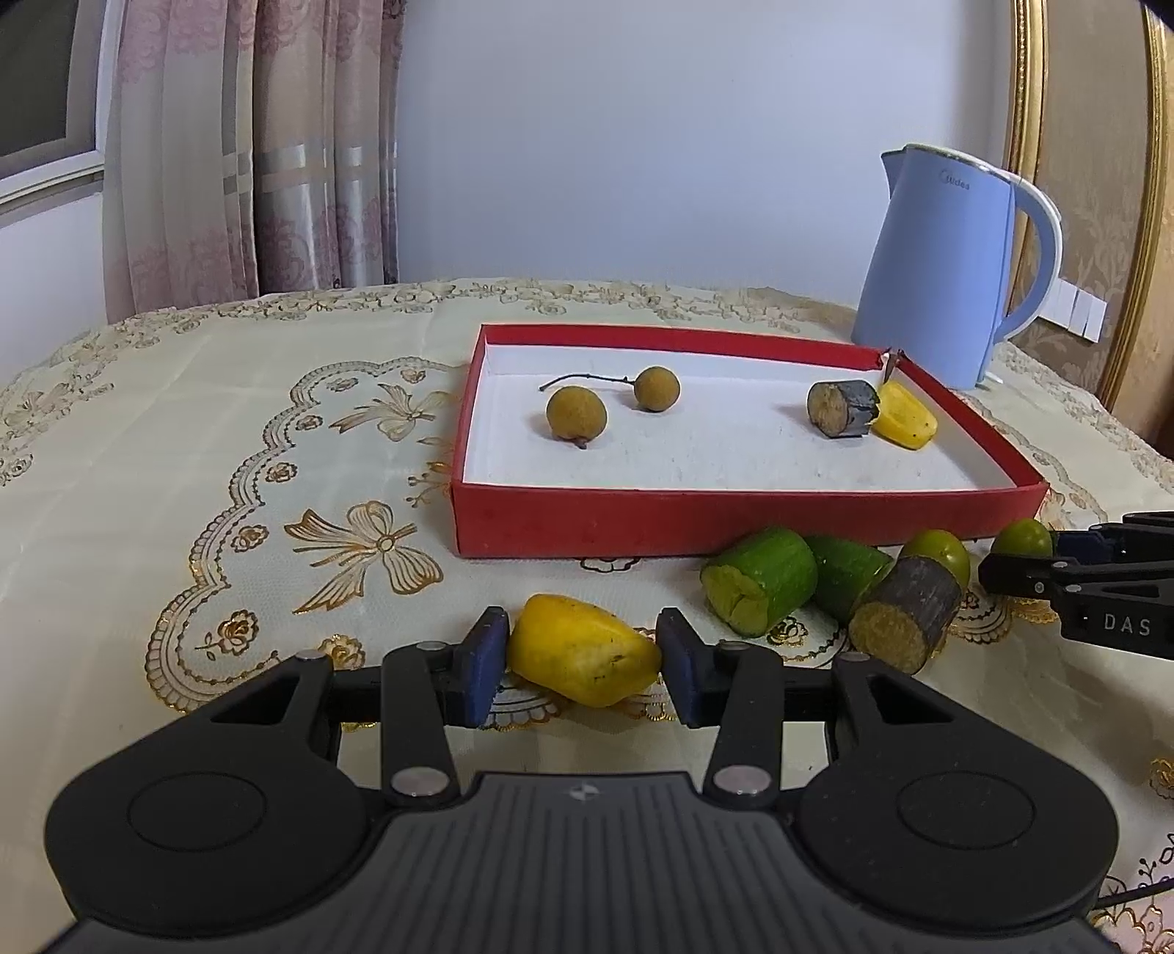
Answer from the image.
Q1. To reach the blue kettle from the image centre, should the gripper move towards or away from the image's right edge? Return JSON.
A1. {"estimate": "towards"}

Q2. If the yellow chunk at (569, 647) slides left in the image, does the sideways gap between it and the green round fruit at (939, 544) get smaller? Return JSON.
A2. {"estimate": "no"}

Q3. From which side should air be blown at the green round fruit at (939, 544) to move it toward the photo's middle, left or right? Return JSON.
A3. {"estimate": "right"}

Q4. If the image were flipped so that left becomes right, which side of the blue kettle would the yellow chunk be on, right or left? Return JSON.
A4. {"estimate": "right"}

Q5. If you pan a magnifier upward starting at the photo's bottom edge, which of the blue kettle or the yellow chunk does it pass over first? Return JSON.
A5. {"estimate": "the yellow chunk"}

